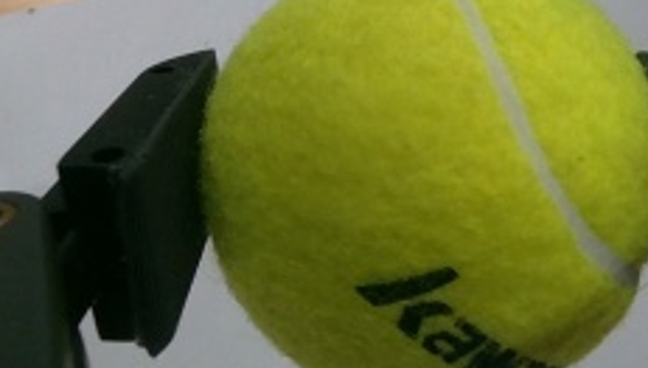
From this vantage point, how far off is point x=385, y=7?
Point x=385, y=7 sits about 7.7 centimeters away.

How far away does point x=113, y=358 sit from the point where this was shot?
Looks like 24.2 centimeters.

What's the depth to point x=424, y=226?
About 7.3 centimeters.

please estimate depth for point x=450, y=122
It's roughly 7.1 centimeters from the lens.

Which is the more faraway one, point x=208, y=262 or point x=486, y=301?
It would be point x=208, y=262.

